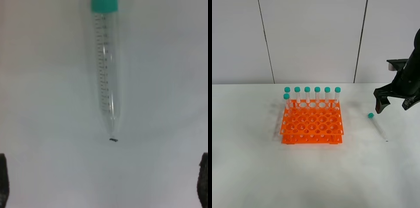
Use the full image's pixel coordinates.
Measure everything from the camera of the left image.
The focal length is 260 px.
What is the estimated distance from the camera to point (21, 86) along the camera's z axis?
0.242 m

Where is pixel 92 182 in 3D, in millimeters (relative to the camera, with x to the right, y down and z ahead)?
(-12, 79, 262)

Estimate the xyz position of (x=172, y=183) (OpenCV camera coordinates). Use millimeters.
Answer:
(67, 77, 260)

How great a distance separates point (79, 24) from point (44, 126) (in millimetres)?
100

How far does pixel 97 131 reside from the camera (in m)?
0.250

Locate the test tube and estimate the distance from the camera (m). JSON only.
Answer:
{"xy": [106, 65], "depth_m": 0.236}

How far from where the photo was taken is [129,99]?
243 millimetres

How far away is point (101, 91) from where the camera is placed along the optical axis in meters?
0.242

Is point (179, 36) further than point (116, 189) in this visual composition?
No

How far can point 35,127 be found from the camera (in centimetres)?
25.1

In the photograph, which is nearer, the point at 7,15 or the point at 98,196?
the point at 7,15

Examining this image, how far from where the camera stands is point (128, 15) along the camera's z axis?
0.744 feet

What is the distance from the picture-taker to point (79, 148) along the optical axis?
0.254m

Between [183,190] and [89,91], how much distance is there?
5.25 inches

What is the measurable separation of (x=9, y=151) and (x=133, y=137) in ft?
0.404

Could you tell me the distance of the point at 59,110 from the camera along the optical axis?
24.7cm

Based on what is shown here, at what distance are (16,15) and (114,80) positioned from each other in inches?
4.07
